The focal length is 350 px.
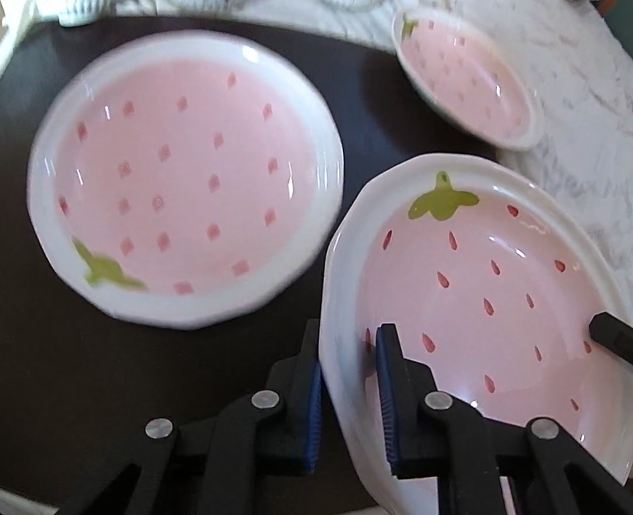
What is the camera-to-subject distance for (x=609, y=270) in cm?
16.5

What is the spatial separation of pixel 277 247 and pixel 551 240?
163mm

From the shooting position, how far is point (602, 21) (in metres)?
0.652

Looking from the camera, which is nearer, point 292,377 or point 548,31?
point 292,377

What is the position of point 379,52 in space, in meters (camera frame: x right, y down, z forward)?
(0.058, -0.202, 0.300)

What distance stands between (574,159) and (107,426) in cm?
51.9

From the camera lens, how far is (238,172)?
0.671 feet

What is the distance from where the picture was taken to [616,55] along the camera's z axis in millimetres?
580

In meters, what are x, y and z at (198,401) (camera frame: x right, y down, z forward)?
(-0.070, 0.083, 0.183)

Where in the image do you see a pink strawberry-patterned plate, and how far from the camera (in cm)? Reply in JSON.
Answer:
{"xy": [490, 289], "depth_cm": 17.0}

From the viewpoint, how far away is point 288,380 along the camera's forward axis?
9.2 centimetres

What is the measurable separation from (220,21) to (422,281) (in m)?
0.283

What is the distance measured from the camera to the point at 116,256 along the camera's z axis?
16.7 centimetres

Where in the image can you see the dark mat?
(7, 335)

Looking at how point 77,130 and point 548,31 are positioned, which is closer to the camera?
point 77,130

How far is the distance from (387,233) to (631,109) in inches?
31.56

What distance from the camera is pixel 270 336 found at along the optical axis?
8.10 inches

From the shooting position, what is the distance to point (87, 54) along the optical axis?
21.3 cm

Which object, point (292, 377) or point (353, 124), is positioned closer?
point (292, 377)
